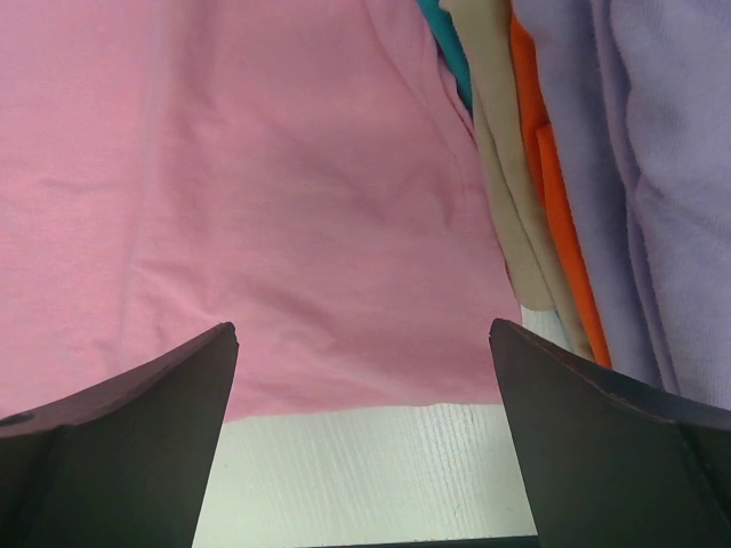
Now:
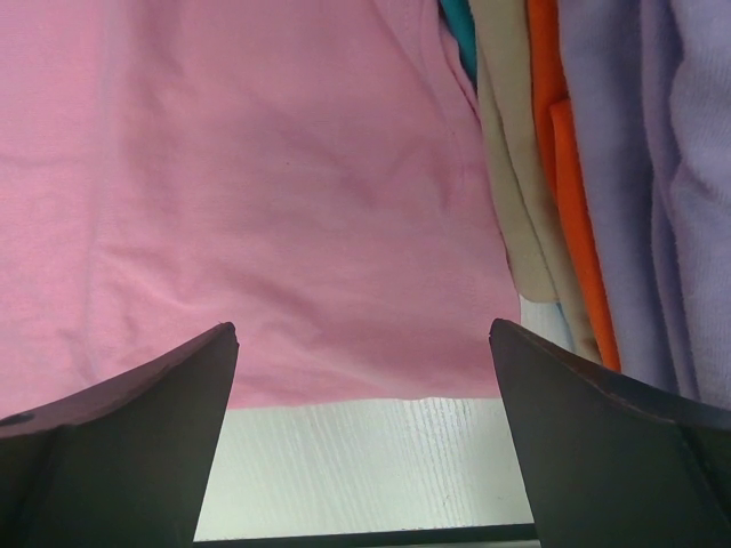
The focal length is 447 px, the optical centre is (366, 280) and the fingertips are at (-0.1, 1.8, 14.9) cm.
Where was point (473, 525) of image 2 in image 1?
[484, 537]
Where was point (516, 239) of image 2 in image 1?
[514, 250]
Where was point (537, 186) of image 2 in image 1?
[530, 201]
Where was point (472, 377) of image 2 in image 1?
[478, 384]
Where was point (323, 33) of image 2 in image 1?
[338, 72]
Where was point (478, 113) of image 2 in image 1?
[475, 138]
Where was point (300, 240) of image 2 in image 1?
[317, 255]
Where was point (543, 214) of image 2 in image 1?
[536, 227]
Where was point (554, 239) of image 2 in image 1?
[548, 250]
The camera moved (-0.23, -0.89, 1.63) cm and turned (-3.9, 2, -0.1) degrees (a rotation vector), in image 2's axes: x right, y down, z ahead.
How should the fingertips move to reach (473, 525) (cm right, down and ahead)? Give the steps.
In image 1: (484, 537)
Lens distortion: small
Without the rotation = (484, 537) rotated by (3.9, -2, 0.1) degrees = (463, 496)
Disparity in y = 496 − 525 = -29 px
Pixels from centre = 496 − 280 = 216 px
Depth = (focal length × move down − pixels from centre × move ahead) / disparity = (447 × (-0.89) − 216 × 1.63) / (-29) = (-397.83 − 352.08) / (-29) = -749.91 / (-29) = 25.9 cm
Right of the camera ≈ 6.2 cm
Down from the camera ≈ 14.4 cm
Offset = (right, down, depth) − fingertips = (6.2, 14.4, 25.9) − (-0.1, 1.8, 14.9) = (6.3, 12.6, 11.0) cm
Is that point where the fingertips would close? no
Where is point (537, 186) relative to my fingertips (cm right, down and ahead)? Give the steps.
In image 1: (530, 201)
Lens distortion: small
Without the rotation = (530, 201) rotated by (3.9, -2, 0.1) degrees = (515, 171)
Disparity in x = 515 − 537 = -22 px
Pixels from centre = 515 − 366 = 149 px
Depth = (focal length × move right − pixels from centre × move ahead) / disparity = (447 × (-0.23) − 149 × 1.63) / (-22) = (-102.81 − 242.87) / (-22) = -345.68 / (-22) = 15.7 cm
Right of the camera = (x − centre x) × depth / focal length = (537 − 366) × 15.7 / 447 = 6.0 cm
Down from the camera = (y − centre y) × depth / focal length = (186 − 280) × 15.7 / 447 = -3.3 cm
Offset = (right, down, depth) − fingertips = (6.0, -3.3, 15.7) − (-0.1, 1.8, 14.9) = (6.1, -5.1, 0.8) cm
Is that point where the fingertips would close? no
